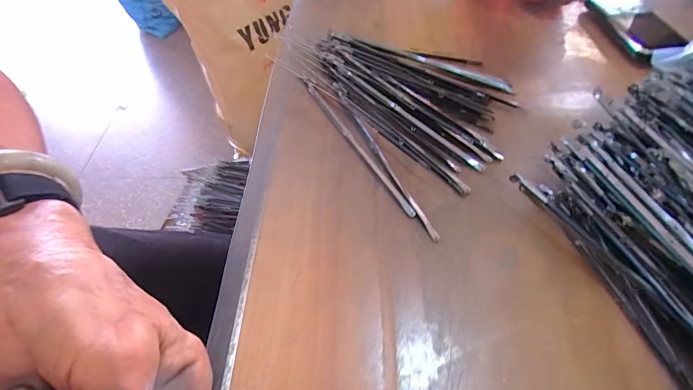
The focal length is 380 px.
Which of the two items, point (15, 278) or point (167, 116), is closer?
point (15, 278)

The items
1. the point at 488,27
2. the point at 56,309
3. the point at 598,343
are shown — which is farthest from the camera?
the point at 488,27

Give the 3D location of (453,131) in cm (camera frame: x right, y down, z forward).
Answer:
(8.7, -5.2, 30.6)

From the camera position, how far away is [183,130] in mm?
1259

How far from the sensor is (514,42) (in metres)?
0.446

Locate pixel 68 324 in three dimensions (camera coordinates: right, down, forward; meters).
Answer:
(-0.105, 0.049, 0.142)

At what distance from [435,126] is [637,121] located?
0.445 feet

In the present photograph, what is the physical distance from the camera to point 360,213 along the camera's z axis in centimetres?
26.5

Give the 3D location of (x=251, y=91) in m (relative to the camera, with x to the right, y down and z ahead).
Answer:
(-0.210, -0.229, 0.832)

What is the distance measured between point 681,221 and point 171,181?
1.129 metres

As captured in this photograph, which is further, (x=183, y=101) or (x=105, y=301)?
(x=183, y=101)

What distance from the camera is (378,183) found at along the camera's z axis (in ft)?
0.916

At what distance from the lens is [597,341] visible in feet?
0.678

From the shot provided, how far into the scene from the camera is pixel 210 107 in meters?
1.274

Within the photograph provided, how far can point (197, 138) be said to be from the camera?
1.236 metres

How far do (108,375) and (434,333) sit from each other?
6.14 inches

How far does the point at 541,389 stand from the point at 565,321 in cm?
4.3

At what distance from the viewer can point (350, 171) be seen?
286 mm

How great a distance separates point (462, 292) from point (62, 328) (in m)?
0.196

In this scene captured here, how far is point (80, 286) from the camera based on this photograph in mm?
153

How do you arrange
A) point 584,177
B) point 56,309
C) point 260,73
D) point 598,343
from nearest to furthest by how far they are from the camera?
point 56,309
point 598,343
point 584,177
point 260,73

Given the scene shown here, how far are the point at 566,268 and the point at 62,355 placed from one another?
261mm

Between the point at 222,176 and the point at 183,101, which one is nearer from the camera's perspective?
the point at 222,176
